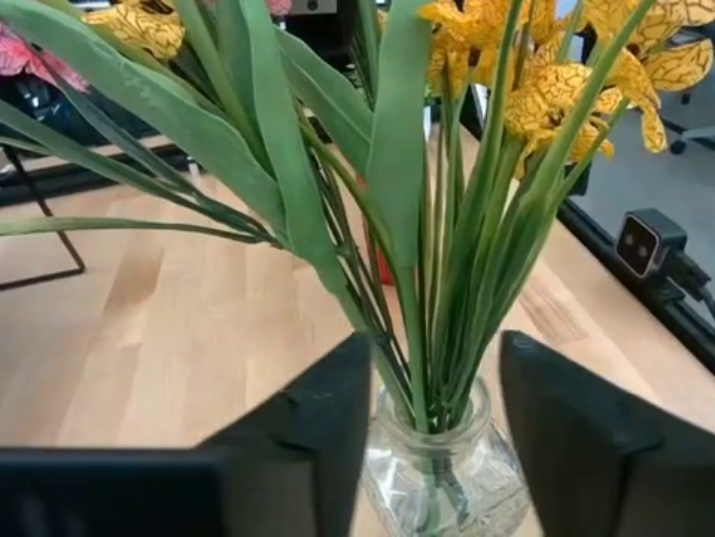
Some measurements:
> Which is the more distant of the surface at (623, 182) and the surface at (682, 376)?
The surface at (623, 182).
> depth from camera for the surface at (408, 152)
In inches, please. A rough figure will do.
About 5 inches.
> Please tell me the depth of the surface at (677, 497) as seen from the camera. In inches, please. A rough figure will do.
About 2 inches.
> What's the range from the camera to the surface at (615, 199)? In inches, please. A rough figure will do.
About 78 inches.
